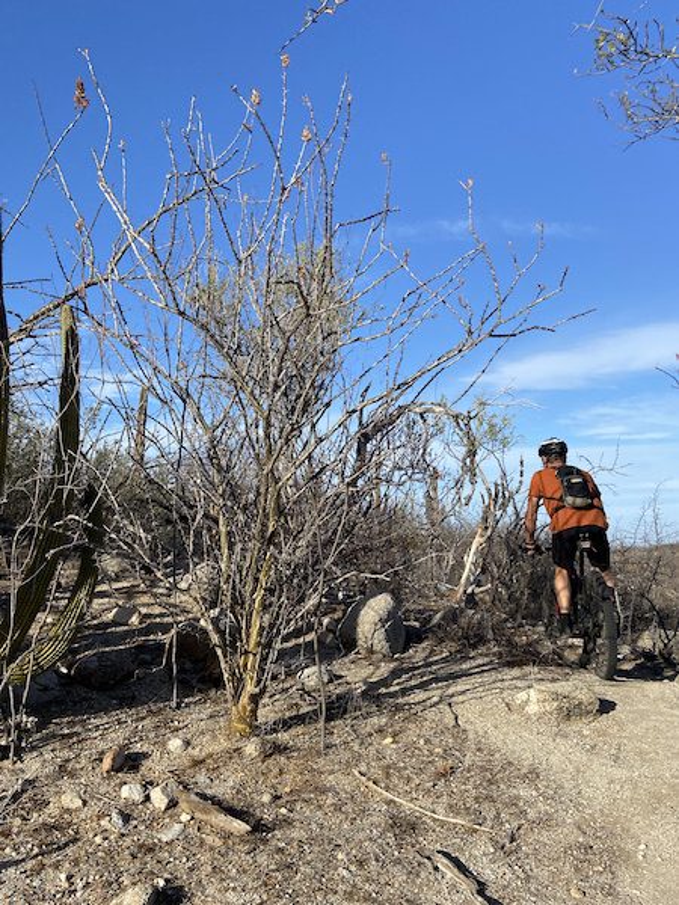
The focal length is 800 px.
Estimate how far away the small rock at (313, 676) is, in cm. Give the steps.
Edge pixels: (297, 678), (334, 678)
True size: about 23.6 cm
Size in the image = 334 - 297 = 37 px
Distance = focal length * true size / size in the image = 800 * 23.6 / 37 = 510.3 cm
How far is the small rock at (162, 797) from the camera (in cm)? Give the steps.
Edge pixels: (155, 785), (167, 810)
True size: about 12.3 cm
Size in the image = sqrt((167 - 155)^2 + (810 - 785)^2) = 28 px
Distance = focal length * true size / size in the image = 800 * 12.3 / 28 = 351.4 cm
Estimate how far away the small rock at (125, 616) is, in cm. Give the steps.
Edge pixels: (107, 617), (142, 616)
True size: about 26.7 cm
Size in the image = sqrt((142 - 107)^2 + (617 - 616)^2) = 35 px
Distance = focal length * true size / size in the image = 800 * 26.7 / 35 = 610.3 cm
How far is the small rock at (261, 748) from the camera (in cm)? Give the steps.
Edge pixels: (243, 748), (275, 748)
True size: about 16.9 cm
Size in the image = 275 - 243 = 32 px
Distance = focal length * true size / size in the image = 800 * 16.9 / 32 = 422.5 cm
